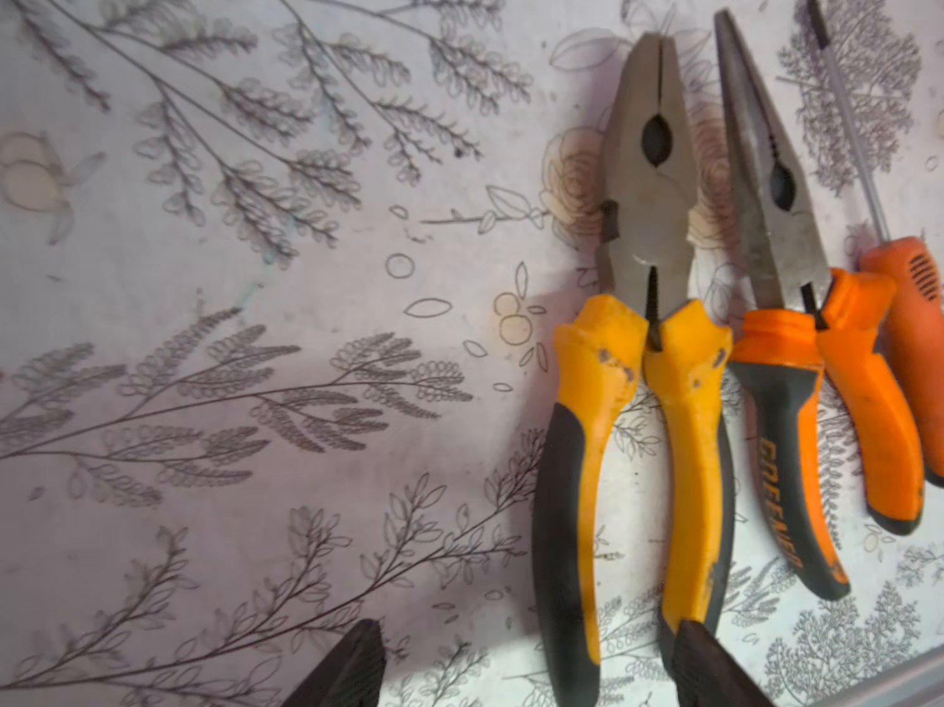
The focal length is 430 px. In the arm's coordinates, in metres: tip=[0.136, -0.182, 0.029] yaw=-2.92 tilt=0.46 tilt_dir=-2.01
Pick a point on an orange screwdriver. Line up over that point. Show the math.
Orange screwdriver: at (929, 369)
Where the gripper would land: (496, 580)
Gap right in the image ~ 0.152 m
Gap up in the image ~ 0.054 m
Image right, in the arm's axes = (cos(yaw), sin(yaw)) = (cos(-2.92), sin(-2.92)) = (-0.976, -0.220)
Image up, in the arm's axes = (-sin(yaw), cos(yaw)) = (0.220, -0.976)
Move = gap right * image right + gap up * image up = 0.152 * (-0.976, -0.220) + 0.054 * (0.220, -0.976) = (-0.136, -0.086) m
Target = tip + move = (0.136, -0.182) + (-0.136, -0.086) = (0.000, -0.268) m
Distance to move = sqrt((-0.136)**2 + (-0.086)**2) = 0.161 m
Lined up before the move (within 0.02 m)? 0.161 >= 0.02, so no
